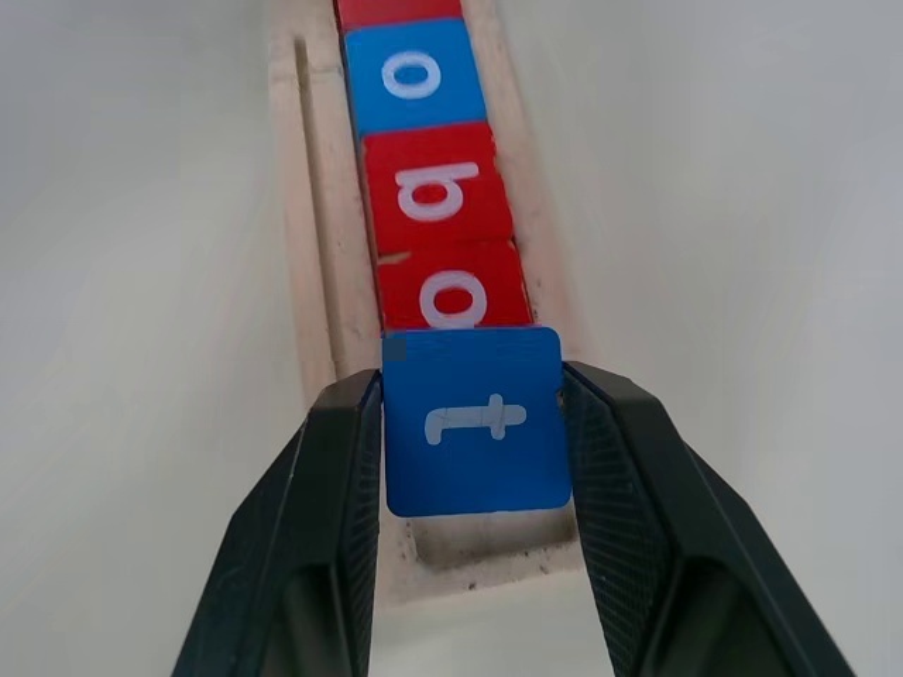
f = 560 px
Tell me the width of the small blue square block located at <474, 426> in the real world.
2.9 cm.
